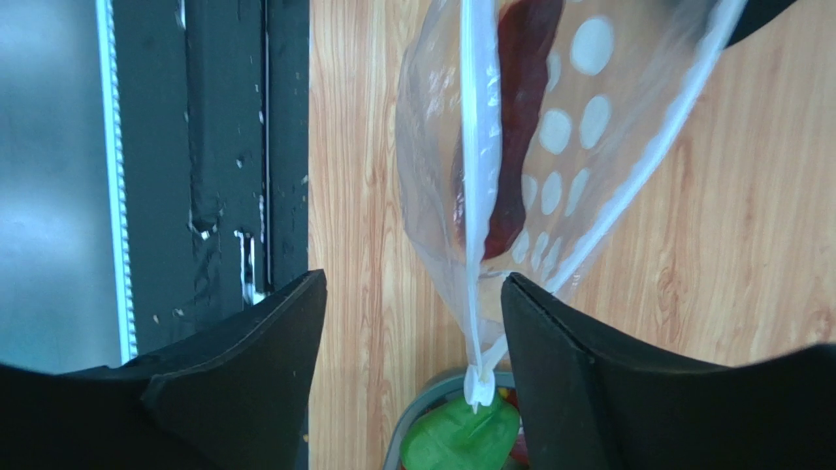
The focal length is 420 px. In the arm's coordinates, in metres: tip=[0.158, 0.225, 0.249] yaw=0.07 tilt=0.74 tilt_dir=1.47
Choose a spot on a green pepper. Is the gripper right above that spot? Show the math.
Green pepper: at (460, 439)
Where the gripper would land: (375, 211)
Offset right in the image: about 0.054 m
Offset up in the image: about -0.162 m
Image right, in the arm's axes = (cos(yaw), sin(yaw)) = (cos(0.07), sin(0.07)) = (0.998, 0.070)
Image up, in the arm's axes = (-sin(yaw), cos(yaw)) = (-0.070, 0.998)
Move = offset right * image right + offset up * image up = 0.054 * (0.998, 0.070) + (-0.162) * (-0.070, 0.998) = (0.065, -0.158) m
Target = tip + move = (0.158, 0.225) + (0.065, -0.158) = (0.223, 0.067) m
Length of the move = sqrt(0.065^2 + (-0.158)^2) = 0.171 m
Lined up (within 0.02 m)? 0.171 >= 0.02, so no
